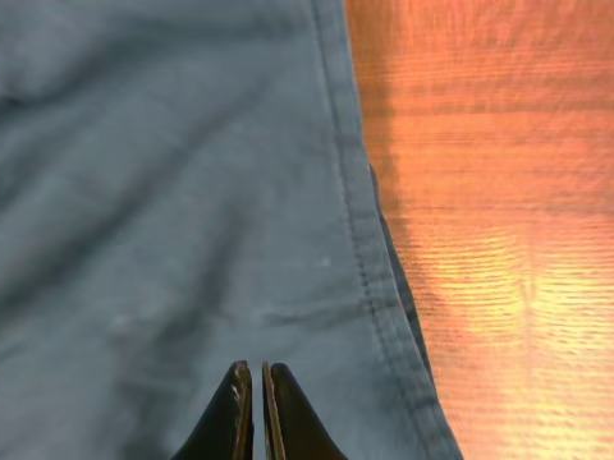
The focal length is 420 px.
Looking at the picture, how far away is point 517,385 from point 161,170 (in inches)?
6.50

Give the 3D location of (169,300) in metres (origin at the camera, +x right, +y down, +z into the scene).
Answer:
(-0.058, 0.030, 0.169)

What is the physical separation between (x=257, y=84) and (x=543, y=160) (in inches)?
4.64

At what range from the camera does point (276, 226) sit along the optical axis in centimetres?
17.1

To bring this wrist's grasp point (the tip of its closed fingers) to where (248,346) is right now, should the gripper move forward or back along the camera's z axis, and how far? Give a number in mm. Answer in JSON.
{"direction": "forward", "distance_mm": 73}

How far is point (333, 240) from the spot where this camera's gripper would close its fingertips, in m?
0.084

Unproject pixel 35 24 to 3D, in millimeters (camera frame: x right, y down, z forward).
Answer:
(-124, -94, 176)

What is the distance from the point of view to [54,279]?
169mm

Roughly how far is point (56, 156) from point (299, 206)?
109mm

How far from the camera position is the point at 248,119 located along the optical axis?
173mm

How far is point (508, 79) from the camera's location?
0.174 meters

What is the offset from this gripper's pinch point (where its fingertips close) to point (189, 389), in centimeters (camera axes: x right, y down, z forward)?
(-3.9, 3.1, 7.2)

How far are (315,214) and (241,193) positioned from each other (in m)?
0.032

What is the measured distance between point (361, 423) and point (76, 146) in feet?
0.546

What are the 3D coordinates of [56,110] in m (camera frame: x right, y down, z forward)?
(-0.112, -0.054, 0.174)

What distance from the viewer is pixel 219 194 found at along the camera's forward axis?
6.77 inches

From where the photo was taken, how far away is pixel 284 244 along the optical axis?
0.560 feet

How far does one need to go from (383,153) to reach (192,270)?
9.2cm

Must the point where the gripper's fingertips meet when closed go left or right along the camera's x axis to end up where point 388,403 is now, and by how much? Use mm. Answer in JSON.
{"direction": "right", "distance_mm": 41}

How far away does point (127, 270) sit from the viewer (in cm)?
17.0

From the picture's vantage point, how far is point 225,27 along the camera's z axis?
0.174 metres

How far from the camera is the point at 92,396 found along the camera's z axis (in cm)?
16.5
